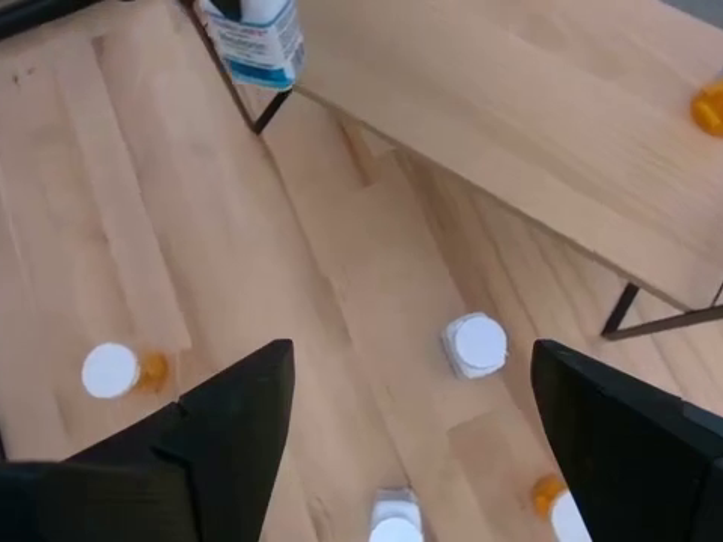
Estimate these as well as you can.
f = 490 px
From the camera's point of view, which is nearer: the spot at pixel 196,371 or the spot at pixel 497,110?
The spot at pixel 497,110.
Please tell me the depth of the spot at pixel 336,359 as seen from the camera. Roughly is fine.
Looks like 453 millimetres.
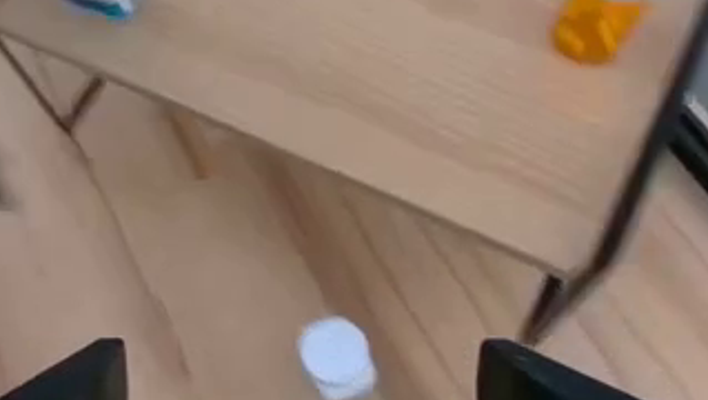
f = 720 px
From the camera's point of view, which is nearer: the spot at pixel 440,76 or the spot at pixel 622,290?
The spot at pixel 440,76.
Please tell me the depth of the spot at pixel 655,287 as seen from the camera. Roughly is fine.
Looks like 528 millimetres.
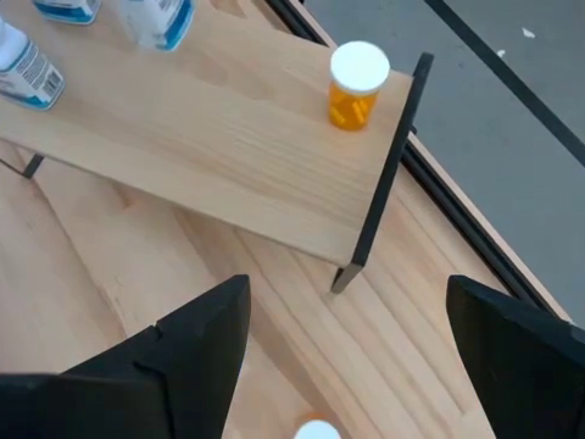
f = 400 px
From the camera's point of view, which is nearer: the spot at pixel 377,150 or the spot at pixel 438,183?
The spot at pixel 377,150.
Please tell me the depth of the spot at pixel 453,296 as seen from the camera. Roughly is fine.
Looks like 100 millimetres.
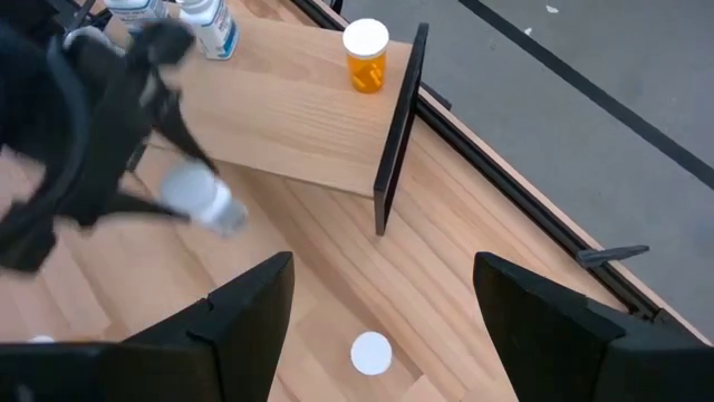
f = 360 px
From the camera's point of view, which is nearer: the spot at pixel 152,74 or the spot at pixel 576,143?
The spot at pixel 152,74.
Please tell me the depth of the spot at pixel 703,317 as seen from the camera. Roughly is fine.
Looks like 1222 millimetres.
